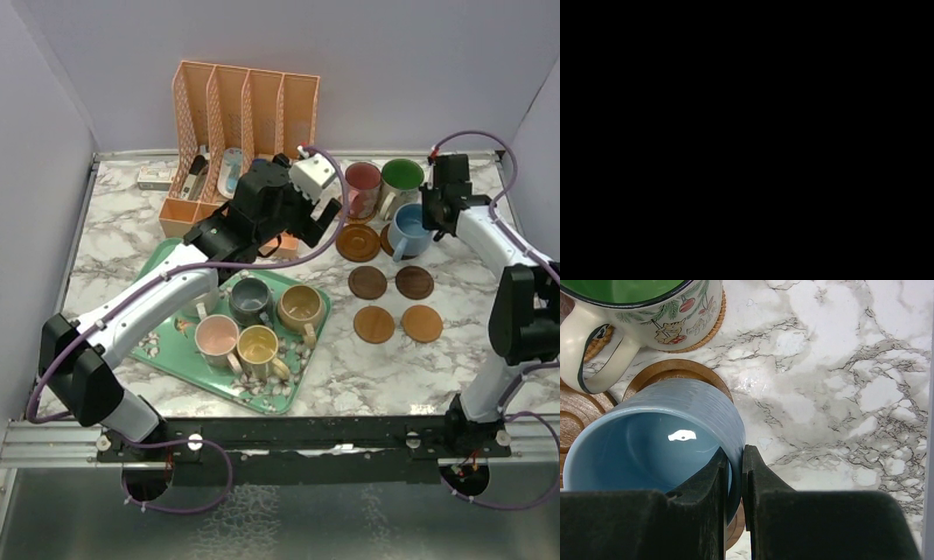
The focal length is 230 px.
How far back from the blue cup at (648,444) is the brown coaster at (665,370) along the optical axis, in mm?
49

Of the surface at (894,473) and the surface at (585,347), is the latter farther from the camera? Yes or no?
no

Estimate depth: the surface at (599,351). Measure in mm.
217

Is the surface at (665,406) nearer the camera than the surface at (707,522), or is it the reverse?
surface at (707,522)

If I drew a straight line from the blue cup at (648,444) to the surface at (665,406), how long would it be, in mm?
76

